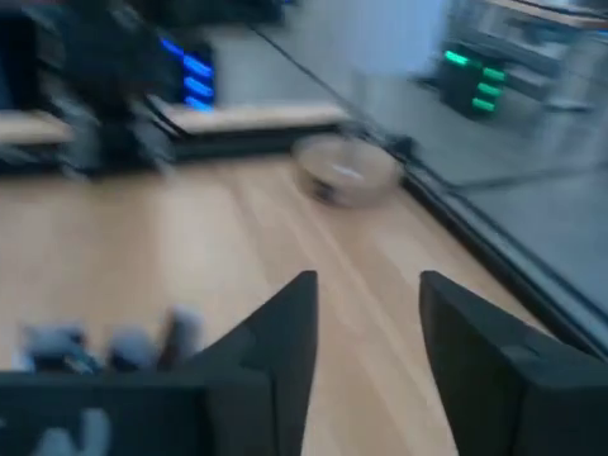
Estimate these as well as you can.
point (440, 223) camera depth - 20.3 inches
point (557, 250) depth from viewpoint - 80.4 inches
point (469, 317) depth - 3.0 inches
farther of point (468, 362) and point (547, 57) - point (547, 57)
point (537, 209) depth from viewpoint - 92.0 inches
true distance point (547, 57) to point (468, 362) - 138.1 inches
